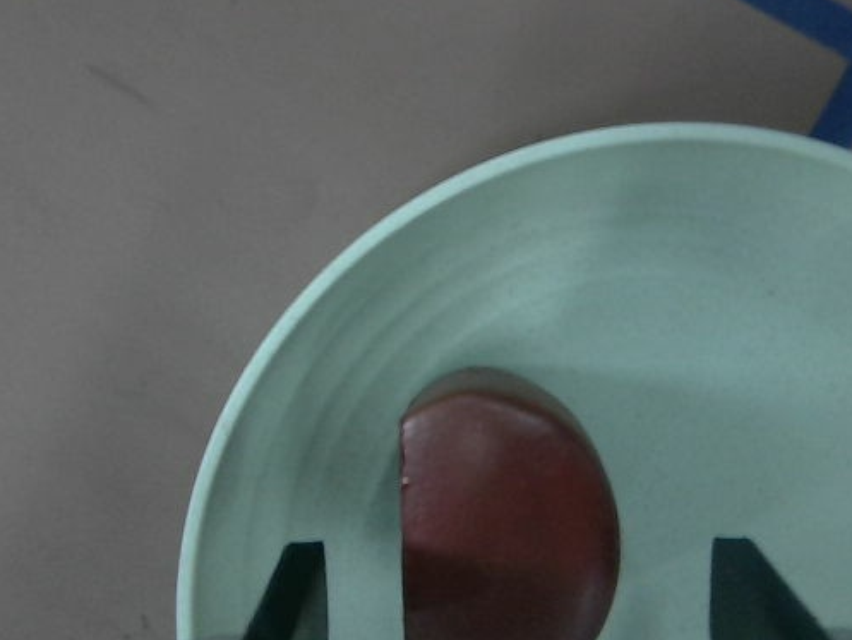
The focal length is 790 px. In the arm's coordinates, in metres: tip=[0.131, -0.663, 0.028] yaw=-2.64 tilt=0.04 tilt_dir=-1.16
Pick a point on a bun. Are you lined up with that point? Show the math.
Bun: pixel (511, 541)
Going straight down, the gripper lands at: (515, 572)
Offset right in the image ≈ -0.001 m
Offset up in the image ≈ 0.009 m
Image right, in the arm's axes = (cos(yaw), sin(yaw)) = (cos(-2.64), sin(-2.64)) = (-0.877, -0.481)
Image up, in the arm's axes = (-sin(yaw), cos(yaw)) = (0.481, -0.877)
Move = offset right × image right + offset up × image up = -0.001 × (-0.877, -0.481) + 0.009 × (0.481, -0.877) = (0.005, -0.007) m
Goal = tip + move = (0.131, -0.663) + (0.005, -0.007) = (0.136, -0.670) m
Distance to move = √(0.005² + (-0.007)²) = 0.009 m
Lined up (within 0.02 m)? 0.009 < 0.02, so yes
